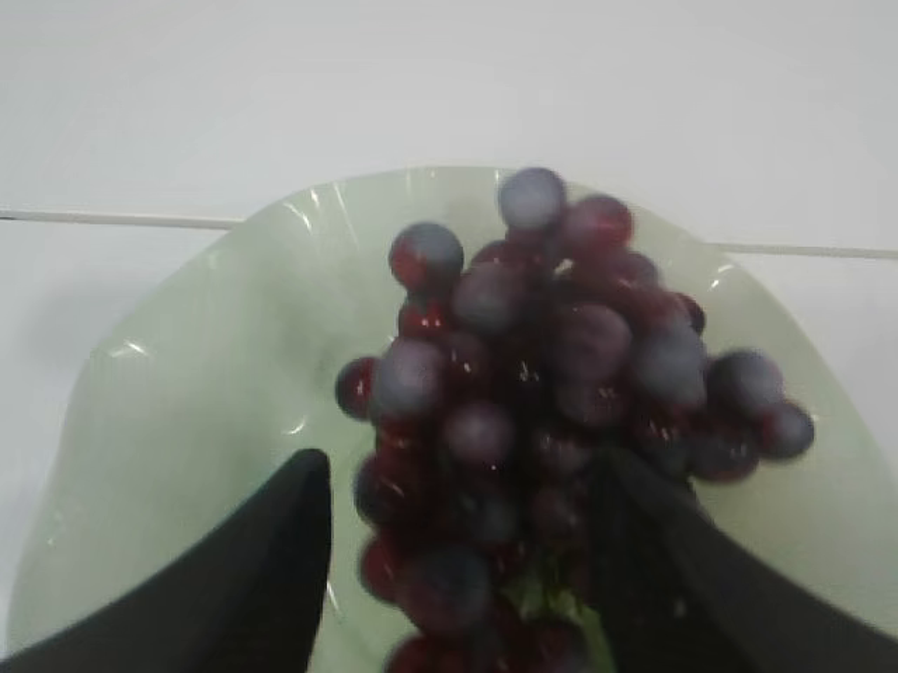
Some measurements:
**How far must the arm move sideways so the gripper is aligned with the plate at 183,393, in millimetres? No need to be exact. Say it as you would aloud.**
Seventy-eight millimetres to the left

